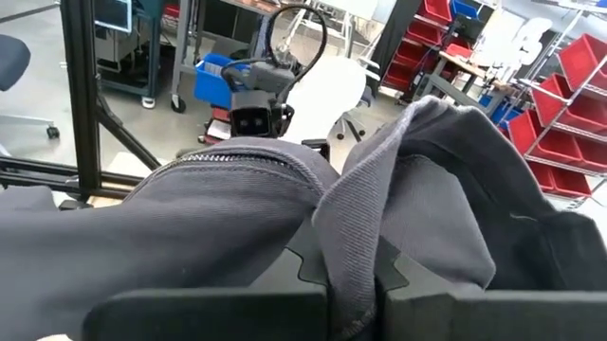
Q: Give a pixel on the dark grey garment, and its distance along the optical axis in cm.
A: x=346, y=270, 7 cm
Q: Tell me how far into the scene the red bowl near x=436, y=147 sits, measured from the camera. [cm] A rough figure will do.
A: No red bowl visible.
